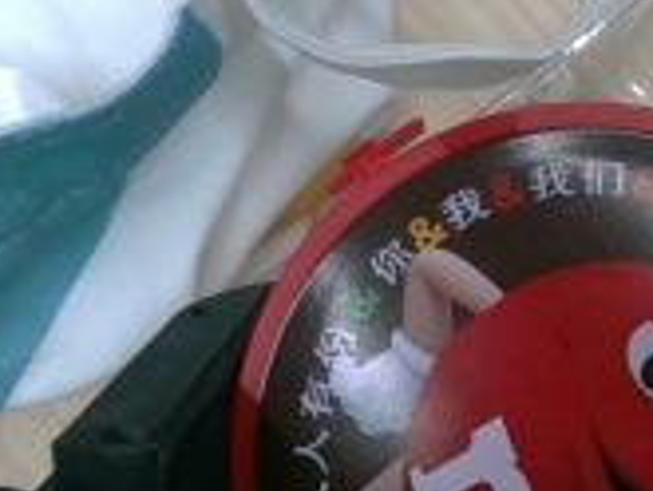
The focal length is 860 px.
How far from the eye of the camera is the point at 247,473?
7.8cm

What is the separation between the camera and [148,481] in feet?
0.22

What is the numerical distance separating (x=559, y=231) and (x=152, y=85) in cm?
10.3

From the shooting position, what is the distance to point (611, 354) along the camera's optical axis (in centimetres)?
7.1

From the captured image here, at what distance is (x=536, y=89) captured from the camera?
0.25 meters

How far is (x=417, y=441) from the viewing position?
7.4 cm

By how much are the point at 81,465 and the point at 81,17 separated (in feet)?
0.70

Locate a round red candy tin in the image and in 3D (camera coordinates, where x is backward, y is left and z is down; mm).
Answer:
(583, 429), at (-71, -22, 16)

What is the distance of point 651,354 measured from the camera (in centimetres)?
7.0

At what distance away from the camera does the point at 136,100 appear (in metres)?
0.16

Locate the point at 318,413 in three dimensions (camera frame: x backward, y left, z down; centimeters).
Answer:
(-7.6, 0.0, 1.5)

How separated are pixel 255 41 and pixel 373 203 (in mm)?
136

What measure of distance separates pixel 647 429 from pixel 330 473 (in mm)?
28

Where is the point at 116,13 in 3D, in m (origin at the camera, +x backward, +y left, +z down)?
(-0.260, 0.057, -0.065)

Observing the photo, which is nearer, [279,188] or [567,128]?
[567,128]

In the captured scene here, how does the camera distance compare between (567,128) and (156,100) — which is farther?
(156,100)

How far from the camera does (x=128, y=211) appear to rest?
0.20 m
